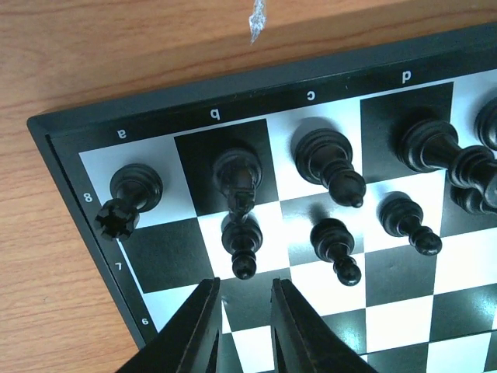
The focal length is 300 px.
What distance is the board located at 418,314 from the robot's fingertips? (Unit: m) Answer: Roughly 0.098 metres.
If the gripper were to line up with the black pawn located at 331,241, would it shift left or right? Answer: The answer is right.
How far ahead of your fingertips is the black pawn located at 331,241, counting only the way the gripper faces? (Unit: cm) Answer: That'd be 2.4 centimetres.
